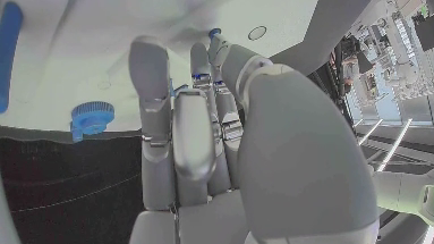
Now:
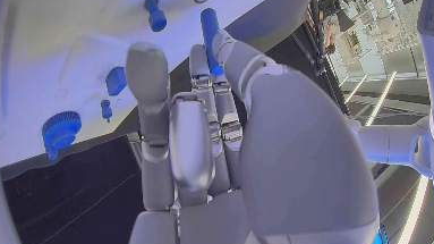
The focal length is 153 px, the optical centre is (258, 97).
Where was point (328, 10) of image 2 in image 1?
[348, 51]
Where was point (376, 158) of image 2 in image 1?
[386, 204]
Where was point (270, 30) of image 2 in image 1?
[297, 67]
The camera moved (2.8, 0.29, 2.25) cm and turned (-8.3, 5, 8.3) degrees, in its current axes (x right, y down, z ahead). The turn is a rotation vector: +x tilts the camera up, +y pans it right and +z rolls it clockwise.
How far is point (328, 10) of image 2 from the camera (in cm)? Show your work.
In image 1: (348, 51)
Lens distortion: too large to triangulate
Estimated depth ~ 249.2 cm
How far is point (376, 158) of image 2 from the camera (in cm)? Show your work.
In image 1: (386, 204)
Lens distortion: too large to triangulate
Estimated depth ~ 33.8 cm
